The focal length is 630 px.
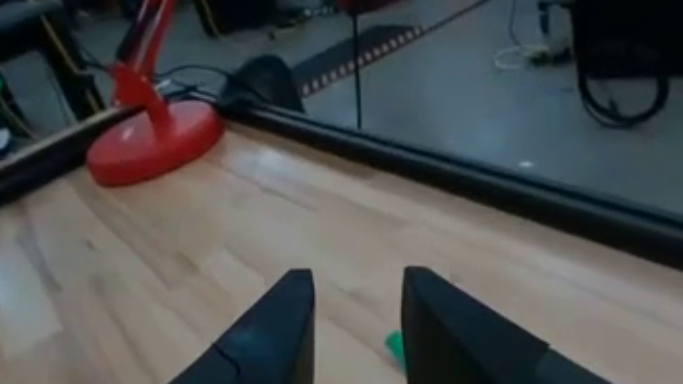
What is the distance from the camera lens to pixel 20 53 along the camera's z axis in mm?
1038

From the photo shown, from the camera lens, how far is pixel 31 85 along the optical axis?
3272 mm

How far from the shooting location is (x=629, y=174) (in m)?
1.79

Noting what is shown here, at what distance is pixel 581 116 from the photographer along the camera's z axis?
2154 millimetres

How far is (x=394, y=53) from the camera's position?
331.1cm

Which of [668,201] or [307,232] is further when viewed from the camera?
[668,201]

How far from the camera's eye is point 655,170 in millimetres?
1783

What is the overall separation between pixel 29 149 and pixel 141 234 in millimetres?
338

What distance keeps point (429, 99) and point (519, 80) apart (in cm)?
36.6

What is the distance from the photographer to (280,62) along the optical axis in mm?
717

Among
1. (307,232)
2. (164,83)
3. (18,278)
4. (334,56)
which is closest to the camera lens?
(307,232)

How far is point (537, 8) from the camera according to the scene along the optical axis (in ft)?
10.64

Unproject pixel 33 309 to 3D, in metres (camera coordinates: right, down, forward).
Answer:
(-0.228, 0.087, 0.450)

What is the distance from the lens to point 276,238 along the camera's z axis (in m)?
0.45

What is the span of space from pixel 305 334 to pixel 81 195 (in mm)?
599

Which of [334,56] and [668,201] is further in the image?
[334,56]

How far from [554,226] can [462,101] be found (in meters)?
2.22

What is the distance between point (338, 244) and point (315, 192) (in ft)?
0.27

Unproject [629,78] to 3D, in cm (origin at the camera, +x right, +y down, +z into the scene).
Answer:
(97.6, -38.8, 218.0)

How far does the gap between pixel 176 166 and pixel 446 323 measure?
0.56 m

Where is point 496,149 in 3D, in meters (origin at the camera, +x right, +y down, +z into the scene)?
(0.513, -0.142, 2.121)

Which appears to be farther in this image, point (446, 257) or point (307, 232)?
point (307, 232)

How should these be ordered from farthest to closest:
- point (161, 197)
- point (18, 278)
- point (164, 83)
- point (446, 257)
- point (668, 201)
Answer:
point (668, 201)
point (164, 83)
point (161, 197)
point (18, 278)
point (446, 257)
